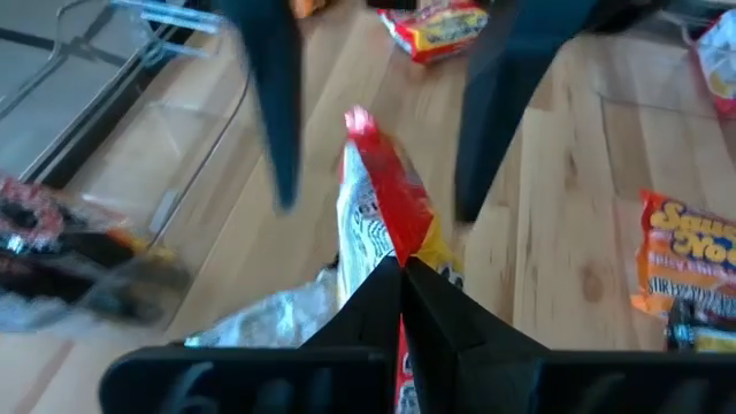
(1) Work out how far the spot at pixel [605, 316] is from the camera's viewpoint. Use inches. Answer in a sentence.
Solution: The estimated depth of the spot at pixel [605, 316] from the camera is 11.7 in.
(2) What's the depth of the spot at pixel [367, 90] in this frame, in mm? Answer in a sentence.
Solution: From where the picture was taken, the spot at pixel [367, 90] is about 421 mm away.
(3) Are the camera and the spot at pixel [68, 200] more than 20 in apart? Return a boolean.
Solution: False
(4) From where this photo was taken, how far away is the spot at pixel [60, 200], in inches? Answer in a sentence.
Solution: In this image, the depth of the spot at pixel [60, 200] is roughly 9.7 in.
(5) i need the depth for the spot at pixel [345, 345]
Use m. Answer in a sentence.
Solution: Looking through the camera, the spot at pixel [345, 345] is about 0.059 m away.
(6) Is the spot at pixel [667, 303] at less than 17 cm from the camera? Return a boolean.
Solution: False
